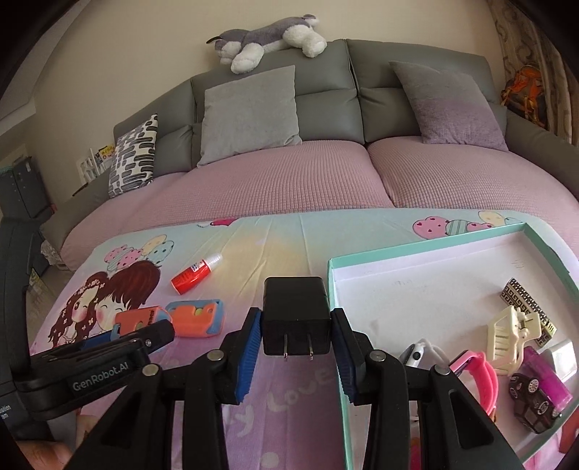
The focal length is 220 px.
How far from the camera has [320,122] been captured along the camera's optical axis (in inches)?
28.83

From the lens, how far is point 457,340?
0.141 m

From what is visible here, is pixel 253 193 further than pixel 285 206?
Yes

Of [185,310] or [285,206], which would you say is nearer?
[185,310]

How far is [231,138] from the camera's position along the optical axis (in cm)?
69.3

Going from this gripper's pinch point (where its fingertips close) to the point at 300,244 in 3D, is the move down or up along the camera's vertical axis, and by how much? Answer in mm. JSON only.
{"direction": "up", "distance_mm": 50}

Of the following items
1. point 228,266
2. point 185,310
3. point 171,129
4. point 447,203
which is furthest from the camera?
point 171,129

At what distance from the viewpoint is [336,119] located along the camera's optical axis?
2.394 feet

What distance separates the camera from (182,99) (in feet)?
2.792

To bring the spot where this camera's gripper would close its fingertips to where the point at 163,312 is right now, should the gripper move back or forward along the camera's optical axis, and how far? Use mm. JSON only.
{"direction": "forward", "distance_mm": 25}

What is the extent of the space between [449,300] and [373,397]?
0.530 ft

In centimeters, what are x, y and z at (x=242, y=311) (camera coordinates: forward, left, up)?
(22.0, 5.3, -5.8)

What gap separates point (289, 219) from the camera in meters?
0.333

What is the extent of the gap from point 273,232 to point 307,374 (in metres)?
0.203

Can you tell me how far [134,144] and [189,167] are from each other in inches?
13.34

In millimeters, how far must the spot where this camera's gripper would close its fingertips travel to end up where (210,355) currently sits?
64

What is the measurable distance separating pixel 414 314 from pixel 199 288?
0.238 m

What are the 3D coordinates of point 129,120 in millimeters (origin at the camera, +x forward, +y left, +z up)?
(945, 1065, 873)

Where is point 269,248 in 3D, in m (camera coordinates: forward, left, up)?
(0.287, 0.031, 0.009)

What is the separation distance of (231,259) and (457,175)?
0.474 metres

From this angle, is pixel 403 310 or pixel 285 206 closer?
pixel 403 310

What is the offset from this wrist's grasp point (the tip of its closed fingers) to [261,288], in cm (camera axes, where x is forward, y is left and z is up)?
(10.9, 3.6, 0.1)

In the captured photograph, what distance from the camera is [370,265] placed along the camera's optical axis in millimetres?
211

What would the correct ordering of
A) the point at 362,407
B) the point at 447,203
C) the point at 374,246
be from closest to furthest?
the point at 362,407
the point at 374,246
the point at 447,203

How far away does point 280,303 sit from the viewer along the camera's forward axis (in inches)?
4.68

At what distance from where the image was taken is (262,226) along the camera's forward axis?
33.2 centimetres

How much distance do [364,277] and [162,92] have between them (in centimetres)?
159.7
